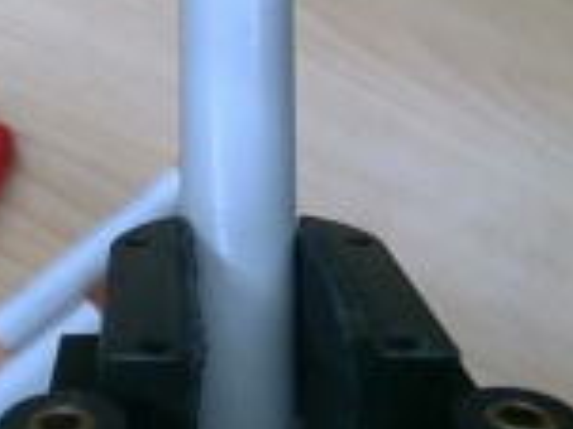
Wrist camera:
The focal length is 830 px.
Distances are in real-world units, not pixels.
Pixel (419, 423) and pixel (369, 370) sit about 0.7 cm from each other.
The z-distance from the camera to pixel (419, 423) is 7.8 cm.
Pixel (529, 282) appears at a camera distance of 28.6 cm.
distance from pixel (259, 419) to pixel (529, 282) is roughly 20.5 cm
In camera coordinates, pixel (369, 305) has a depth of 8.5 cm.
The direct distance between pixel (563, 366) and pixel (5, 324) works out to 17.8 cm.
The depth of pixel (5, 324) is 24.8 cm.
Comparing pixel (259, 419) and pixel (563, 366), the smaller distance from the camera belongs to pixel (259, 419).
